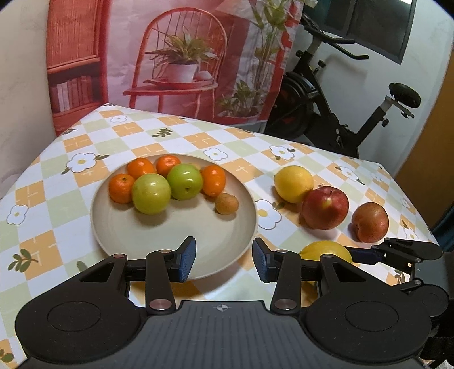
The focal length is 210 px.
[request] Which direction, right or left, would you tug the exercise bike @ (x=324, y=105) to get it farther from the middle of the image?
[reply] Right
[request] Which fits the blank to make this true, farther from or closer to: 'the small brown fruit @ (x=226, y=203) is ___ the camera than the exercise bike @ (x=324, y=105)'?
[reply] Closer to
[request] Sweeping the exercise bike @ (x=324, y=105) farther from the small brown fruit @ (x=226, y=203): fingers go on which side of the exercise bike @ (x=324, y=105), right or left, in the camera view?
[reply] Left
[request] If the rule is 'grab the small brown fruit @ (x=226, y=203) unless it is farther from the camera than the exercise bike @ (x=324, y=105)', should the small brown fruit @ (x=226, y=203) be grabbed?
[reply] Yes
